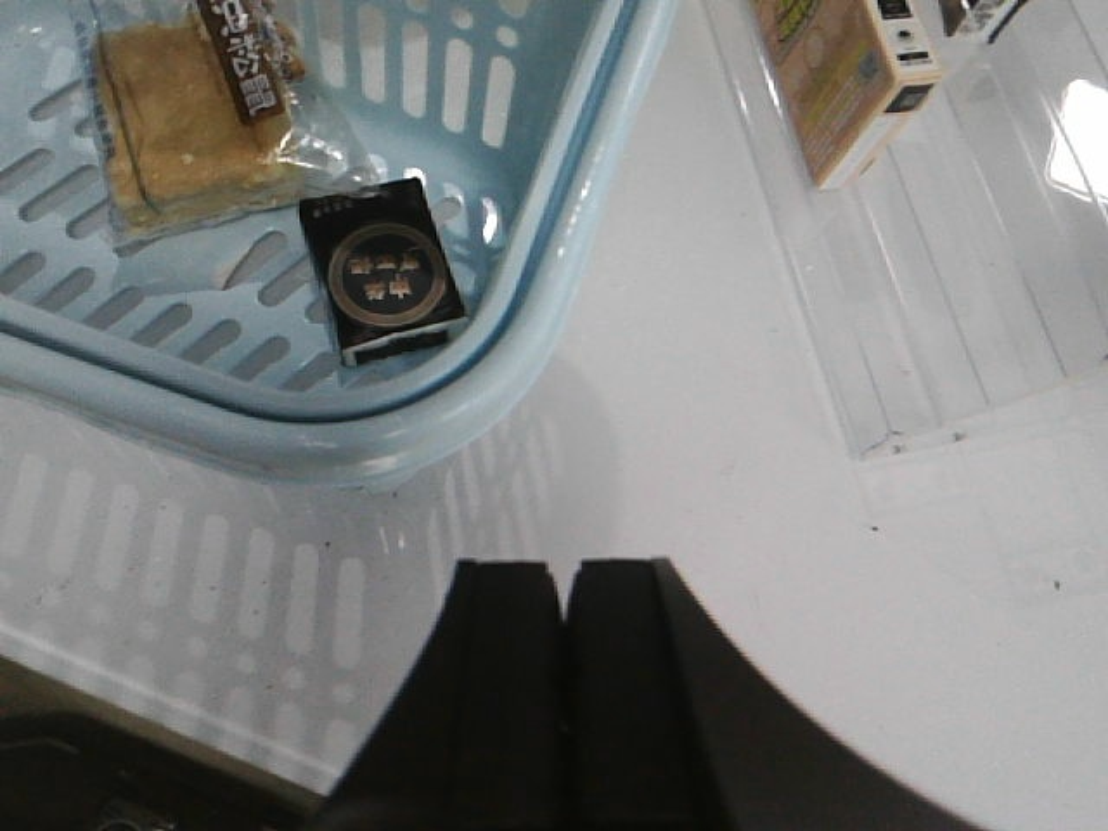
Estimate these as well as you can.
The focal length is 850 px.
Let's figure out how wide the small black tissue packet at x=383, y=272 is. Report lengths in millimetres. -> The small black tissue packet at x=383, y=272: about 54 mm.
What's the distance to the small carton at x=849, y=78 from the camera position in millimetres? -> 402 mm from the camera.
